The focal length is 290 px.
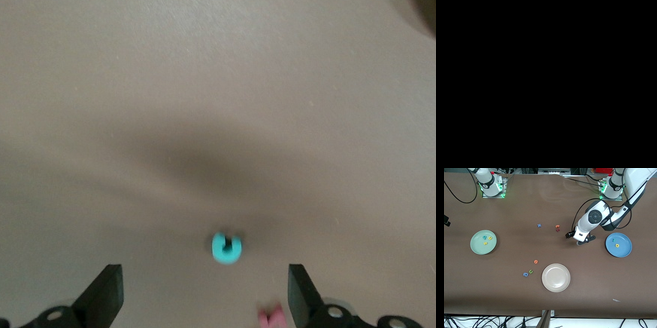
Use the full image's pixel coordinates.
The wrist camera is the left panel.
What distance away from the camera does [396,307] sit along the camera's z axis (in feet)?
0.933

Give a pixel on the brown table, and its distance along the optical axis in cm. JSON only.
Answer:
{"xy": [206, 74], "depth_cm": 20.7}

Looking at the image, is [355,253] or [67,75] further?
[355,253]

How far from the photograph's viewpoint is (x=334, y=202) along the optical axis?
24.4 centimetres

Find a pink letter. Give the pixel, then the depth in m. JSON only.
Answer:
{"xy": [270, 319], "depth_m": 0.277}

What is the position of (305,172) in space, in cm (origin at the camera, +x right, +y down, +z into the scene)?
(7.1, 0.7, 23.4)

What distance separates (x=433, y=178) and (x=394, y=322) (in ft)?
0.644

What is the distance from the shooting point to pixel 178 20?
19.6 cm

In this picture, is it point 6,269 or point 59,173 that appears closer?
point 59,173

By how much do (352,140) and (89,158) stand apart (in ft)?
0.669

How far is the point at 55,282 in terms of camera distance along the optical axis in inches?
10.01

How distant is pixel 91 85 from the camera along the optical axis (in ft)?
0.674

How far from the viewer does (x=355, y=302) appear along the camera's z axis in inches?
11.01

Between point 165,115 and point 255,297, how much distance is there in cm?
18.4

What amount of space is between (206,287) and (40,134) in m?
0.186

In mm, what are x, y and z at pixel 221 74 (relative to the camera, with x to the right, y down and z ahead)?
(3, -64, 208)

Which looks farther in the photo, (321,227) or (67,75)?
(321,227)

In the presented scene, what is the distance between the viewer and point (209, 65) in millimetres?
205

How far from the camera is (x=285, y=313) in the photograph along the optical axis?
27.7 cm
